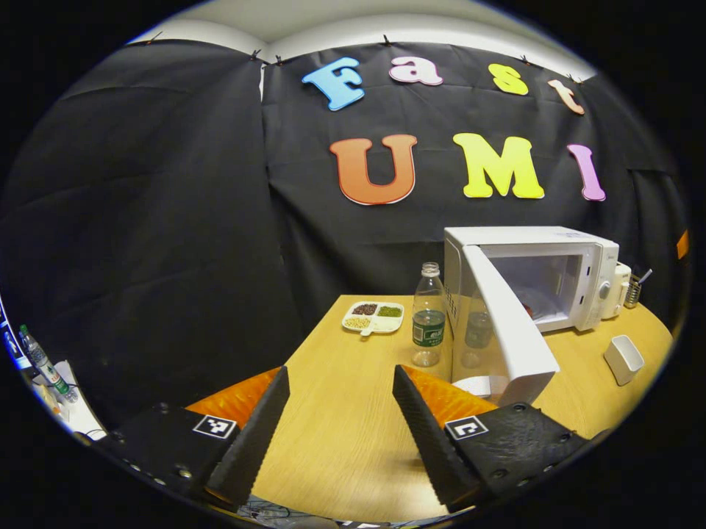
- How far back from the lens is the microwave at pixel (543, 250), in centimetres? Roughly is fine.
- About 32 cm.
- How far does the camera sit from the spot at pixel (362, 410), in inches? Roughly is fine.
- About 11 in.
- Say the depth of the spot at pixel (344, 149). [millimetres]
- About 753 mm.
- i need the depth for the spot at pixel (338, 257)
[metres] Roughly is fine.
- About 0.82 m.
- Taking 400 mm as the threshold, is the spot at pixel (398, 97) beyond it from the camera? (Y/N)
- Y.
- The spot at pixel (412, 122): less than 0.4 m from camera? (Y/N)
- N.
